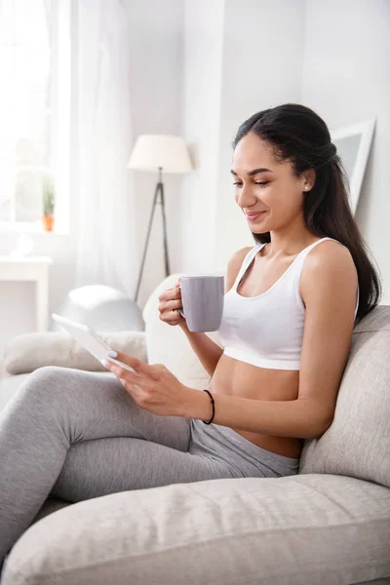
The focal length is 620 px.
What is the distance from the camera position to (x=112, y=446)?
3.74 ft

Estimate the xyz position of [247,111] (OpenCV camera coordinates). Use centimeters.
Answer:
(30, -105, 359)

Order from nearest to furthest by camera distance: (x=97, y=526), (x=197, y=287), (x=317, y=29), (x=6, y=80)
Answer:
1. (x=97, y=526)
2. (x=197, y=287)
3. (x=317, y=29)
4. (x=6, y=80)

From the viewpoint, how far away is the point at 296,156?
4.26 ft

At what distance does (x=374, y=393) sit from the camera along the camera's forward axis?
106 centimetres

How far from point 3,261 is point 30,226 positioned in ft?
2.60

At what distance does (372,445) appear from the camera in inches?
40.8

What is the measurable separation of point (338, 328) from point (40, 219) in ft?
11.5

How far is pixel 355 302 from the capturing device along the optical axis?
1.18 metres

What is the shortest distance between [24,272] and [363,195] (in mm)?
2033

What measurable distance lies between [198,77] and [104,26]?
0.70 metres

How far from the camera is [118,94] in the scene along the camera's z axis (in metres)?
4.13

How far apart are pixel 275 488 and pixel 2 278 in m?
2.96

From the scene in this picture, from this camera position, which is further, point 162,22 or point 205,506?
point 162,22

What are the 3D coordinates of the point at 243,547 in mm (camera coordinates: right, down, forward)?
(68, 357, 867)

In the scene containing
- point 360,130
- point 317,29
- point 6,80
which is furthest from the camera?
point 6,80

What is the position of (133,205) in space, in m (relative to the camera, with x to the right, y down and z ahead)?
(-0.43, -0.60, 4.28)

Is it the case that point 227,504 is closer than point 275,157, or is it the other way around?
point 227,504

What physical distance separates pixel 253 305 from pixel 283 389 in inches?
7.5

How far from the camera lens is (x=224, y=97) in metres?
3.56

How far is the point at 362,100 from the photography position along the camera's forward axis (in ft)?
9.35

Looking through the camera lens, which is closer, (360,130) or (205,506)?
(205,506)

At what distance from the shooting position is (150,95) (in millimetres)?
4402
